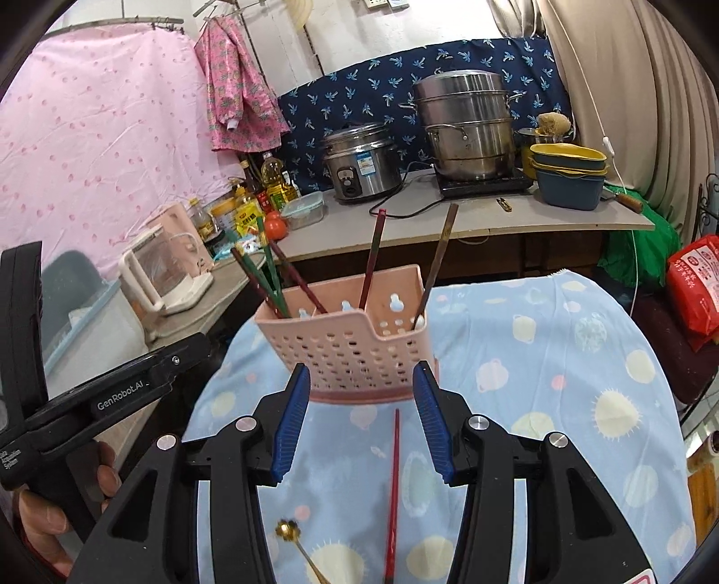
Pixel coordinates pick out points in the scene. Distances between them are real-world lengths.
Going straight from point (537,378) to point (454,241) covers 480 mm.
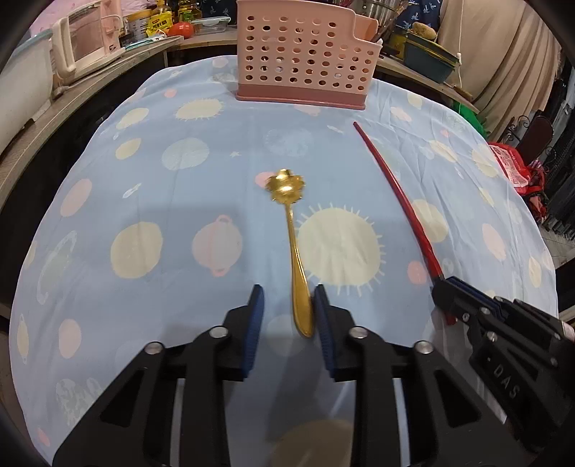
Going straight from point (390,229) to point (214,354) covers 149 mm.
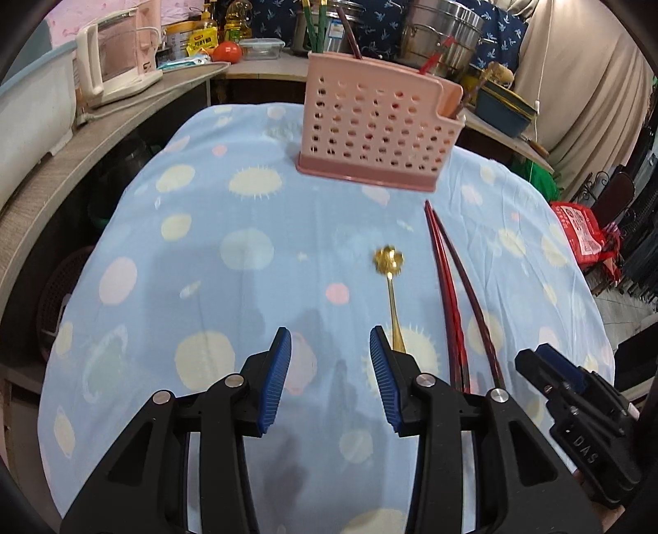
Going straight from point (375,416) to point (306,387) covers 52 mm.
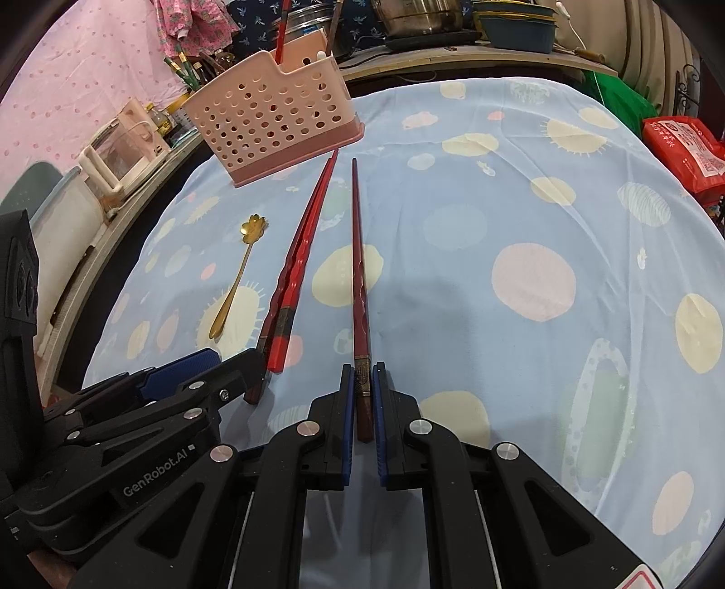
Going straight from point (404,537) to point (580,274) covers 147 mm.
